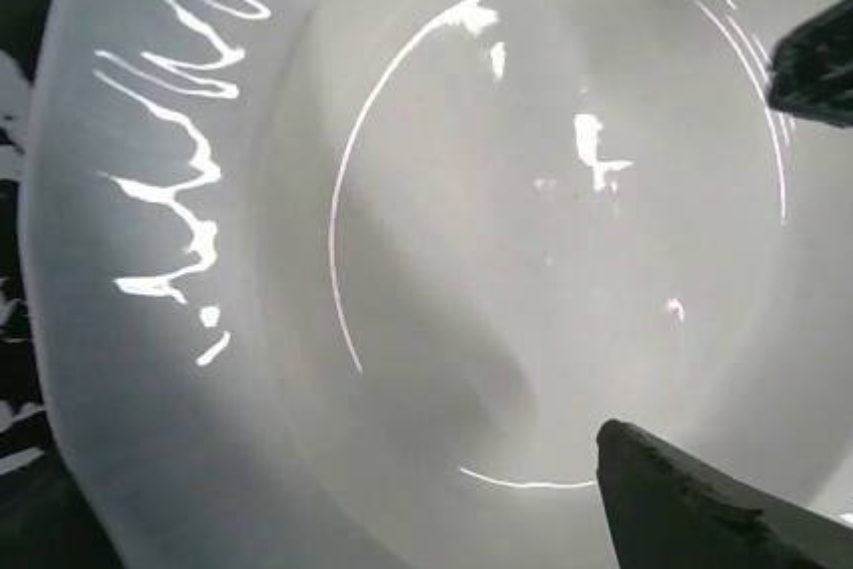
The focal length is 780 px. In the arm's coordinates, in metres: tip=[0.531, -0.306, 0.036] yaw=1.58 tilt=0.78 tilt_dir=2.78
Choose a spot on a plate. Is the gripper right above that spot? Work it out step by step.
Plate: at (413, 181)
Spot straight below the gripper: (370, 437)
Offset right in the image ≈ 0.009 m
Offset up in the image ≈ 0.048 m
Image right, in the arm's axes = (cos(yaw), sin(yaw)) = (cos(1.58), sin(1.58)) = (-0.009, 1.000)
Image up, in the arm's axes = (-sin(yaw), cos(yaw)) = (-1.000, -0.009)
Move = offset right * image right + offset up * image up = 0.009 * (-0.009, 1.000) + 0.048 * (-1.000, -0.009) = (-0.048, 0.009) m
Goal = tip + move = (0.531, -0.306) + (-0.048, 0.009) = (0.483, -0.297) m
Distance to move = sqrt((-0.048)^2 + 0.009^2) = 0.049 m
Lined up (within 0.02 m)? 0.049 >= 0.02, so no
